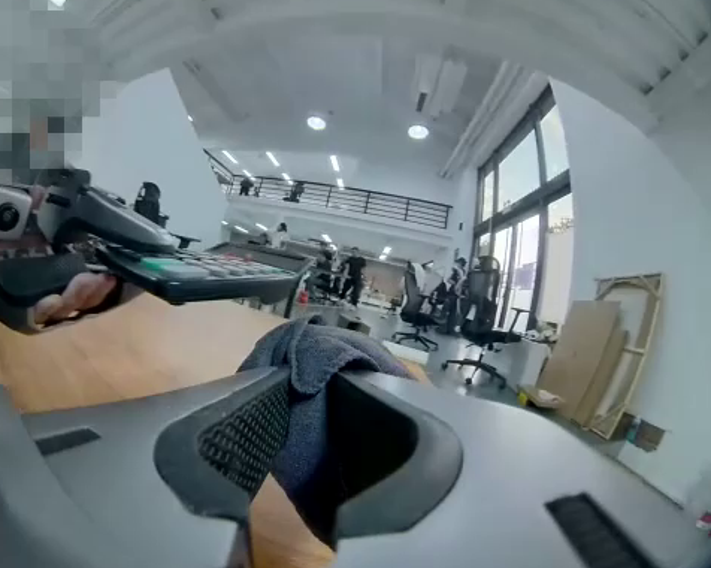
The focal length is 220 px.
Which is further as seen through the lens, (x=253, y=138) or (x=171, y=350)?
(x=253, y=138)

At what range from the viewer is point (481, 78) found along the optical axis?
11.066 feet

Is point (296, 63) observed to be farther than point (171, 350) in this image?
Yes

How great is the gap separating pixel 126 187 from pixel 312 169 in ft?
16.73

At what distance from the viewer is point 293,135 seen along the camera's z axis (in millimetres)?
5617

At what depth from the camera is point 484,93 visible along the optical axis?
372.2cm

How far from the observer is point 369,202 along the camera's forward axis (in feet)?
21.48

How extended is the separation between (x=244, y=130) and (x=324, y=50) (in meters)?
3.40

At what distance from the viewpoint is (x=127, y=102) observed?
1.45 meters

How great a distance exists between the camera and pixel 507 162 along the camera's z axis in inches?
164.68

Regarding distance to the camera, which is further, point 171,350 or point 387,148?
point 387,148

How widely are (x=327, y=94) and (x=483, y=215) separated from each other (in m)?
5.02

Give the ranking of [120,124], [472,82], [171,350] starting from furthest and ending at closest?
[472,82] → [120,124] → [171,350]

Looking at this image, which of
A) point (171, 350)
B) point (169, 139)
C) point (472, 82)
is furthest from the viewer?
point (472, 82)

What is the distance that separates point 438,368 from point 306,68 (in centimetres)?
644.3

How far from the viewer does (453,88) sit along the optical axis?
12.459 ft

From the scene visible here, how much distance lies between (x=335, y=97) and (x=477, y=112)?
351.0 centimetres

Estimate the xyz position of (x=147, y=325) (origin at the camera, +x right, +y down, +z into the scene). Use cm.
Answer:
(-47.3, 11.1, 38.8)

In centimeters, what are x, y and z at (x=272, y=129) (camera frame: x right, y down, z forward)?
(-232.9, -458.1, 543.7)

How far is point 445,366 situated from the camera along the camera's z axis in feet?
8.24

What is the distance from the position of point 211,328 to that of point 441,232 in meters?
6.78

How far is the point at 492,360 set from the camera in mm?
2336

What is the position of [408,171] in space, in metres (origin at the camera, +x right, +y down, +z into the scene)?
(1.706, -3.378, 6.400)
